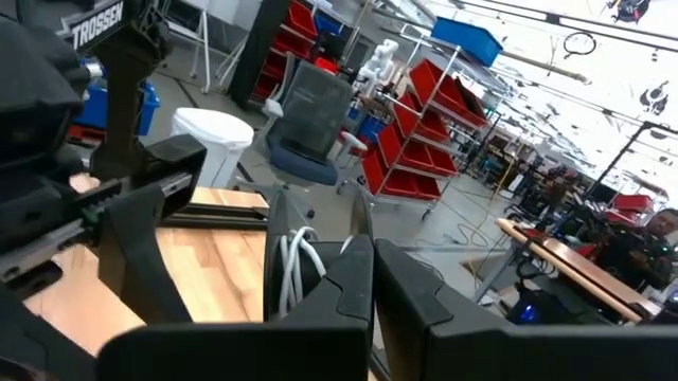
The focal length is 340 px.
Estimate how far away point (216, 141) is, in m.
1.737
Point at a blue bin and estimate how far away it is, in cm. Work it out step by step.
Position in the image: (471, 37)
Opposite edges: (436, 20), (497, 54)
Size in pixels = sqrt((497 - 436)^2 + (54 - 20)^2) = 70 px
Real size ≈ 62.2 cm
Distance from the camera = focal length * real size / size in pixels = 340 * 62.2 / 70 = 302.1 cm
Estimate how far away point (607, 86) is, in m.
3.937
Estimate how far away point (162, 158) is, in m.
0.182
